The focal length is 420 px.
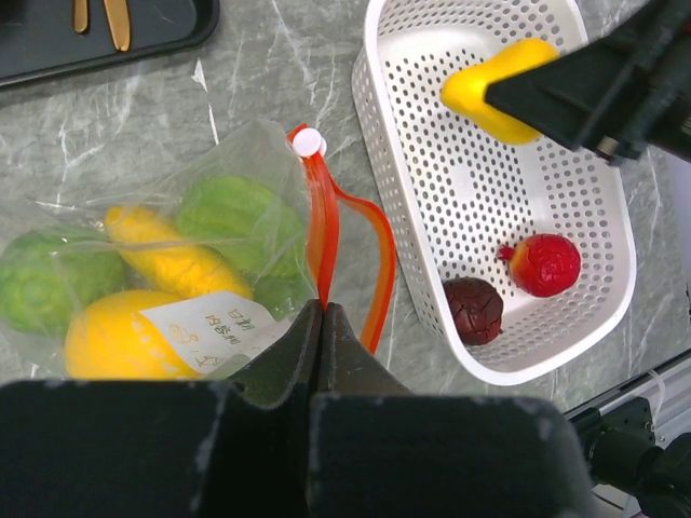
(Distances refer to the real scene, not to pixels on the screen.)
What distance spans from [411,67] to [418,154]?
8.7 cm

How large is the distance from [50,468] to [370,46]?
32.9 centimetres

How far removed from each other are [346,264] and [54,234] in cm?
22.8

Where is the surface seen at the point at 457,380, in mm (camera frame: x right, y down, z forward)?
(118, 124, 440)

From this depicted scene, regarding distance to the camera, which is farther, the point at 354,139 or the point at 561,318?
the point at 561,318

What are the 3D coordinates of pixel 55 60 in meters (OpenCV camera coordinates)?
(-0.209, -0.146, 0.303)

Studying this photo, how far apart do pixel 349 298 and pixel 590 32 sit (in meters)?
0.461

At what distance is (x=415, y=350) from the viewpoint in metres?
0.420

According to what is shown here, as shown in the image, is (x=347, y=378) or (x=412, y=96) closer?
(x=347, y=378)

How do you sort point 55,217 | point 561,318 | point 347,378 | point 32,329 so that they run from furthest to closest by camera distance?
point 561,318 > point 55,217 > point 32,329 > point 347,378

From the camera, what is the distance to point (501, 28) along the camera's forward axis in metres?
0.433

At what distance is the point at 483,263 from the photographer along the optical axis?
449 millimetres

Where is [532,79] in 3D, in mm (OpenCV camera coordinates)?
(125, -120, 276)

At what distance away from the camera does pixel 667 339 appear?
1.907ft

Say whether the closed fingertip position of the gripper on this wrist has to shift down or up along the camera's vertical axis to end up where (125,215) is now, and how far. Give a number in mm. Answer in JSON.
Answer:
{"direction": "up", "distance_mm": 52}

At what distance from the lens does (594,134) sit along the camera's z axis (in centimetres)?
26.1

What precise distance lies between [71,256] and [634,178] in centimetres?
62.9

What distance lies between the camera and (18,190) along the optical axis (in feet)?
0.971

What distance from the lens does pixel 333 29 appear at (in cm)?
39.0

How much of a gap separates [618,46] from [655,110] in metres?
0.043

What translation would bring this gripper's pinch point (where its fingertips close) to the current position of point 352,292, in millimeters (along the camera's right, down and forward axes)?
(14, 12, 246)

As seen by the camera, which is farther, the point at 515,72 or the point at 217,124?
the point at 217,124

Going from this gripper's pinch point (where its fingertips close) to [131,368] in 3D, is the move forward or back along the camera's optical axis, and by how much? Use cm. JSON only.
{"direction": "forward", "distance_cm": 7.4}

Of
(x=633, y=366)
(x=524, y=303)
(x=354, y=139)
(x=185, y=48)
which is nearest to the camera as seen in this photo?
(x=185, y=48)

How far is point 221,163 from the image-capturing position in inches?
13.66

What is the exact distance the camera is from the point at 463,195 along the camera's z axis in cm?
44.0

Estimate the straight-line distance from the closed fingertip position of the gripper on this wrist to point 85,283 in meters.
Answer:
0.194
